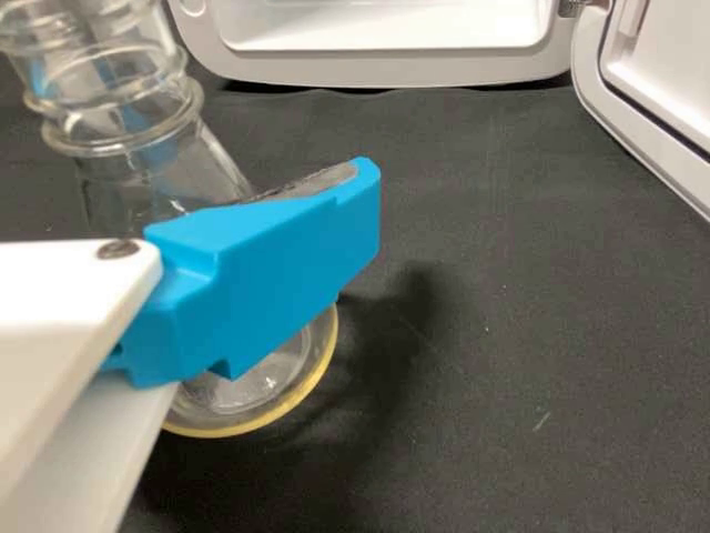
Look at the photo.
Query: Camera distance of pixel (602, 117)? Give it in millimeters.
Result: Approximately 263 mm.
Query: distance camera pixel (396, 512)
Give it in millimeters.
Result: Approximately 150 mm.
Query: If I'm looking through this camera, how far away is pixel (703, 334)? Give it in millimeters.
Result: Approximately 178 mm.
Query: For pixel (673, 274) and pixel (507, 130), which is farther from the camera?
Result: Pixel (507, 130).
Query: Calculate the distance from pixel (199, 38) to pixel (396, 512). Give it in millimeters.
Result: Approximately 315 mm.
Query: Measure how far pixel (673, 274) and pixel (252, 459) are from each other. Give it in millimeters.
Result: Approximately 179 mm.
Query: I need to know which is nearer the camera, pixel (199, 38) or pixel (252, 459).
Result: Pixel (252, 459).
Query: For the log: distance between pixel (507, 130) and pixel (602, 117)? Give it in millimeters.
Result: Approximately 49 mm.
